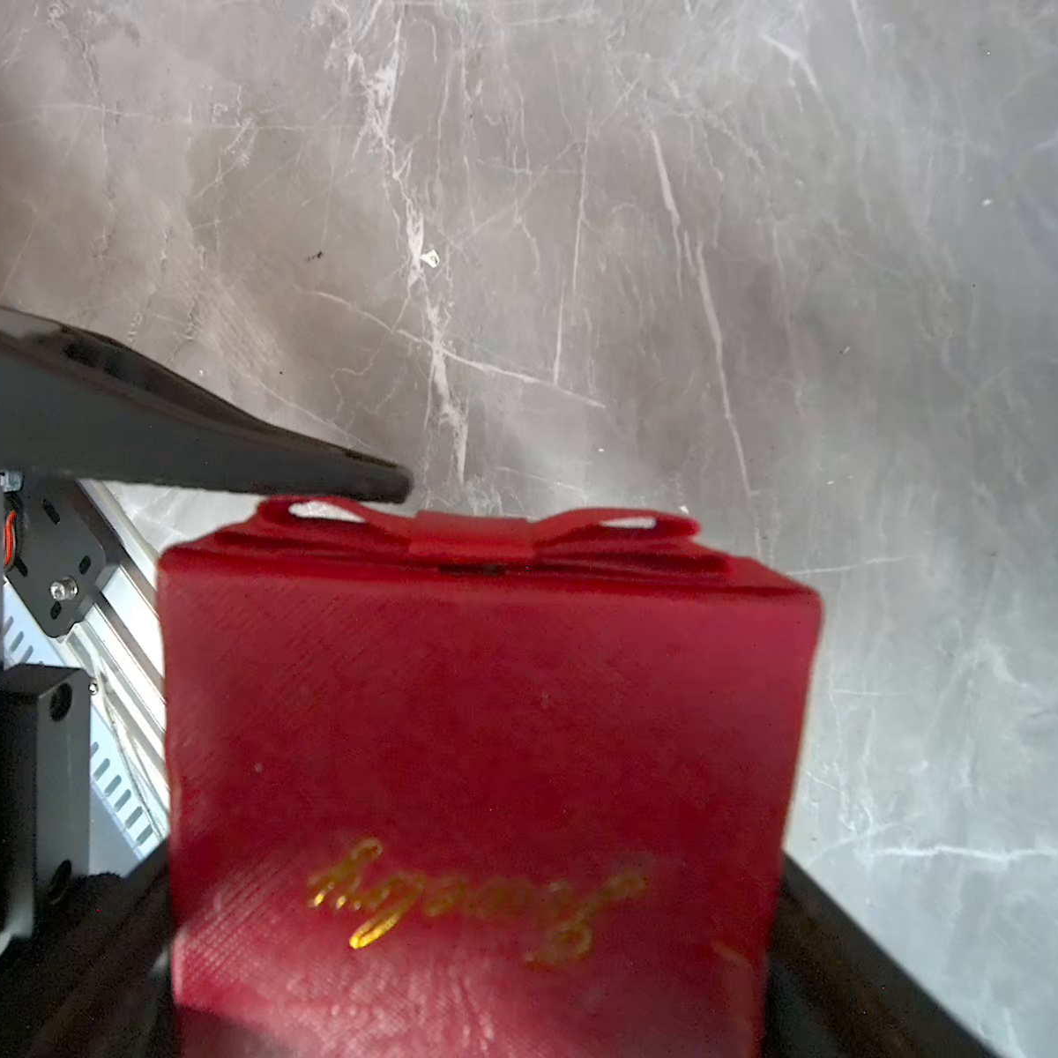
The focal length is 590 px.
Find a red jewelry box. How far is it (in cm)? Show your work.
Location: (486, 718)
Endpoints: (170, 777), (793, 777)
Span in the image = 793 - 170 = 623 px
Physical span: about 7.2 cm
Depth = focal length * physical span / span in the image = 590 * 7.2 / 623 = 6.8 cm
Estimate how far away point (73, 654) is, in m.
0.33
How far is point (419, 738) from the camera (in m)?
0.07
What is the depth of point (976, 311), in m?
0.18
